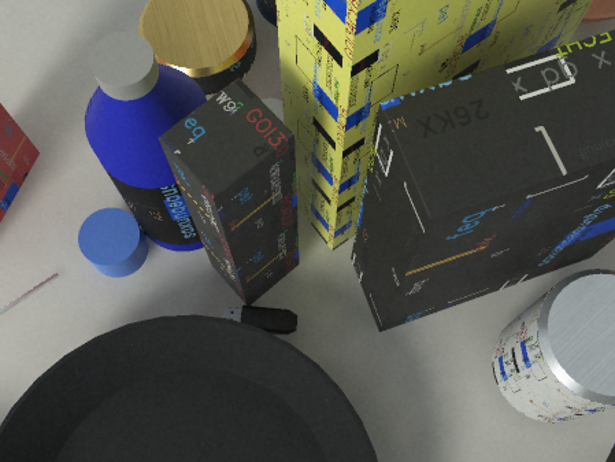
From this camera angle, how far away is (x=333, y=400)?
44.2cm

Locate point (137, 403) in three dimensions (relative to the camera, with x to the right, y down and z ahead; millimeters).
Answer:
(-111, 113, 475)

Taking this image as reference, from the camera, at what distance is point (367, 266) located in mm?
457

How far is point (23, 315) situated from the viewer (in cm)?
49.9

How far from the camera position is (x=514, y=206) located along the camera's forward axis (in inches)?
12.38

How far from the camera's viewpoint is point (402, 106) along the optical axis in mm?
306

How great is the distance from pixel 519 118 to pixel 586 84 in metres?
0.03

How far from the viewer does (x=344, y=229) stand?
48.7 centimetres

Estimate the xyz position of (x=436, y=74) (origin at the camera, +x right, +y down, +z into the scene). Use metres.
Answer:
(0.063, -0.077, 0.360)

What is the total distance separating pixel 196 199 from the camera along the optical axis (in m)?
0.36

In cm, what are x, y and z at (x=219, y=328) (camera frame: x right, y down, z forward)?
(-5.5, 6.1, 45.5)

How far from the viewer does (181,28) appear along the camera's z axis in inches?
21.08

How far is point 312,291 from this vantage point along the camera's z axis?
505 mm
